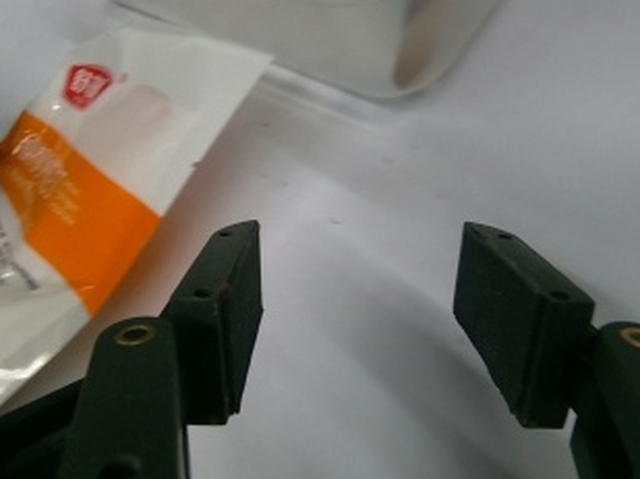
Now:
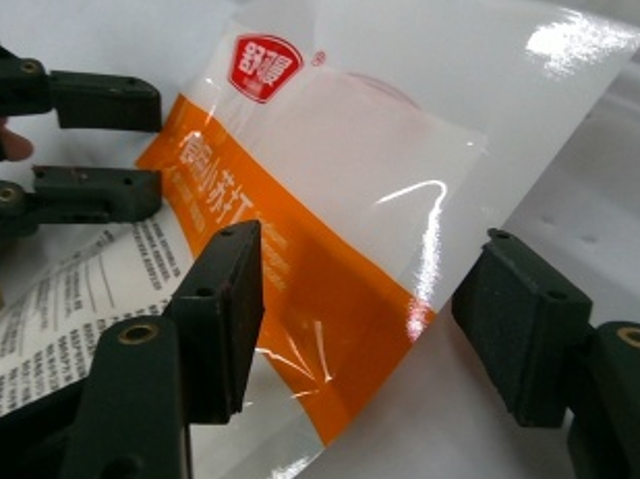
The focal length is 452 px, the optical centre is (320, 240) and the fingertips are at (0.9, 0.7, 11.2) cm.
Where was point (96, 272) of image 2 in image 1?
out of view
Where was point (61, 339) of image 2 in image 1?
out of view
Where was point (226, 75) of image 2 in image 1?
[60, 93]
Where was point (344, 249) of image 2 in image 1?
[130, 200]
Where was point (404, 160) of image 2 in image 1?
[160, 132]
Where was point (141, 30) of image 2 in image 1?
out of view
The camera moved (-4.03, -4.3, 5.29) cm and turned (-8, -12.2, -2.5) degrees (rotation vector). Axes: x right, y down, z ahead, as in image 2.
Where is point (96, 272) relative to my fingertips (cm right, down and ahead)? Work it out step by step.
In image 1: out of view, so can't triangulate
Depth by eye ≈ 15.6 cm
Right of the camera = (x - centre x) * depth / focal length = (96 - 320) * 15.6 / 452 = -7.7 cm
Down from the camera = (y - centre y) * depth / focal length = (272 - 240) * 15.6 / 452 = 1.1 cm
From the fingertips = (right, down, depth) - fingertips = (-7.7, 1.1, 15.6) - (0.9, 0.7, 11.2) = (-8.6, 0.4, 4.4) cm
If I closed now, would that point be between the fingertips? no
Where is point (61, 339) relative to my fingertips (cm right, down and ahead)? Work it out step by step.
In image 1: out of view, so can't triangulate
Depth by eye ≈ 13.3 cm
Right of the camera = (x - centre x) * depth / focal length = (61 - 320) * 13.3 / 452 = -7.6 cm
Down from the camera = (y - centre y) * depth / focal length = (339 - 240) * 13.3 / 452 = 2.9 cm
From the fingertips = (right, down, depth) - fingertips = (-7.6, 2.9, 13.3) - (0.9, 0.7, 11.2) = (-8.5, 2.2, 2.1) cm
If I closed now, would that point be between the fingertips? no
